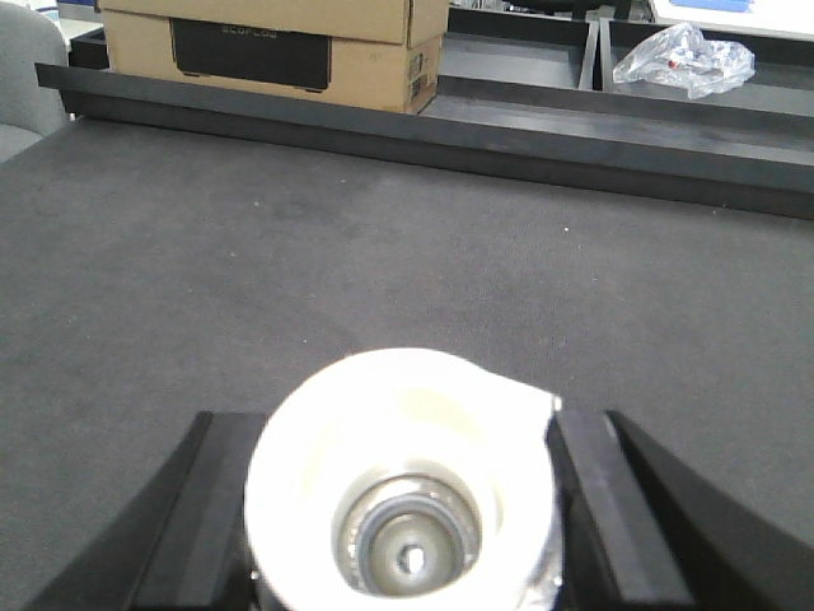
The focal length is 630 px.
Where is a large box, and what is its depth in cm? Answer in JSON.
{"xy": [369, 54], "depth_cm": 89.6}
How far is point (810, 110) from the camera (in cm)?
145.4
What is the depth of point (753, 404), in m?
0.59
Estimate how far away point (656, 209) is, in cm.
87.5
